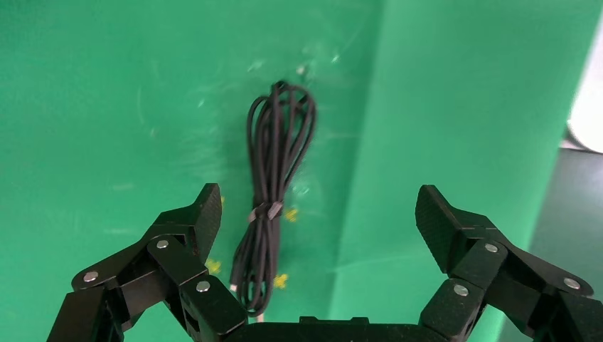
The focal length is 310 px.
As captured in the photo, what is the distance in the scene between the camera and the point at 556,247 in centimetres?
24.5

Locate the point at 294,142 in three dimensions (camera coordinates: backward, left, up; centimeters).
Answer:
(-23.7, 0.6, 2.5)

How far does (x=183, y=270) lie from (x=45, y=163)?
0.870 feet

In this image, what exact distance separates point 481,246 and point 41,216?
35.1cm

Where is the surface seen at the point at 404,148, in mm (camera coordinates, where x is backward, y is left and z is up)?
(-239, -79, 20)

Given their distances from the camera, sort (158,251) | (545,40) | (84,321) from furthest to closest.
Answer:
(545,40) → (158,251) → (84,321)

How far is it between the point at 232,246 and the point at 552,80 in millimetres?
277

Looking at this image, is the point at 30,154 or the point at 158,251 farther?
the point at 30,154

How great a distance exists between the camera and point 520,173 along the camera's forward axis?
234 millimetres

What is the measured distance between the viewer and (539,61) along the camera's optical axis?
0.217 meters

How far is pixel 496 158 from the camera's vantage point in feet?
0.766

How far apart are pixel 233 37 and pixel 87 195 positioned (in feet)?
0.625

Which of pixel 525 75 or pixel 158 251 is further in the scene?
pixel 525 75

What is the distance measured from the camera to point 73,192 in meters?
0.275

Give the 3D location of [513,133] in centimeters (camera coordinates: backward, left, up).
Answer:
(-22.9, -15.7, 3.1)

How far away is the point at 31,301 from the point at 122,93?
23.3cm

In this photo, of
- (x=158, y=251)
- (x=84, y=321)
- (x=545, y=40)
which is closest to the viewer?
(x=84, y=321)

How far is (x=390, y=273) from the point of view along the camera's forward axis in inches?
10.29

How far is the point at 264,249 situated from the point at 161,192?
0.105 m

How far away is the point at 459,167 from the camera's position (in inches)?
9.35

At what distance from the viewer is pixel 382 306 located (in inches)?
10.55

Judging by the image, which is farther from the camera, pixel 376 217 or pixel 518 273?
pixel 376 217

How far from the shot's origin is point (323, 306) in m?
0.274
